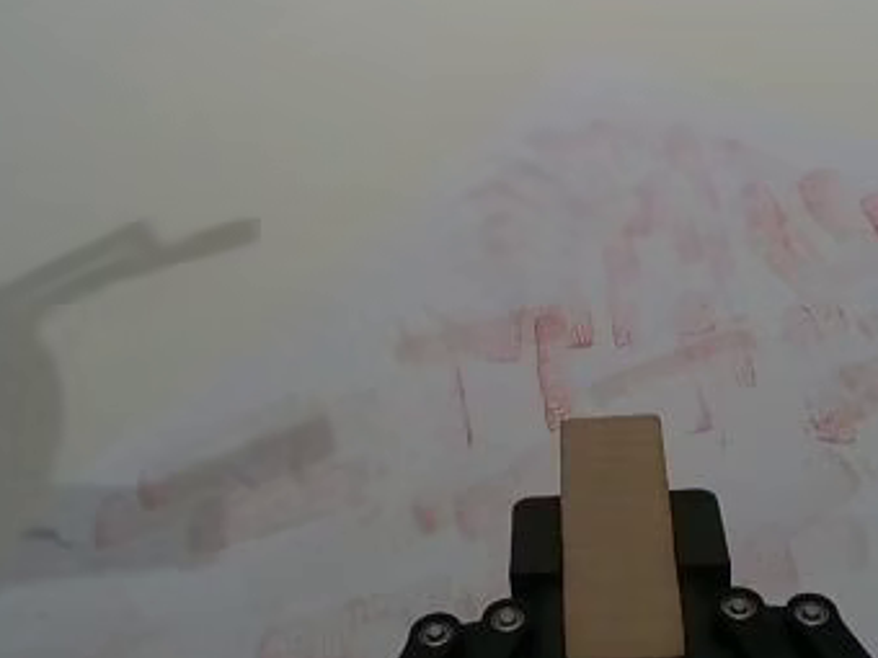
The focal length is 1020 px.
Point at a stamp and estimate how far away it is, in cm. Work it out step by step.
Pixel: (621, 563)
Opposite edges: (561, 577), (680, 573)
Span in the image = sqrt((680 - 561)^2 + (577 - 573)^2) = 119 px
True span ≈ 1.8 cm
Distance = focal length * true span / span in the image = 1020 * 1.8 / 119 = 15.4 cm
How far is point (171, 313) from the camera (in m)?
0.259
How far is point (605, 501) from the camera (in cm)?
16.6
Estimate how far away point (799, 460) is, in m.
0.221
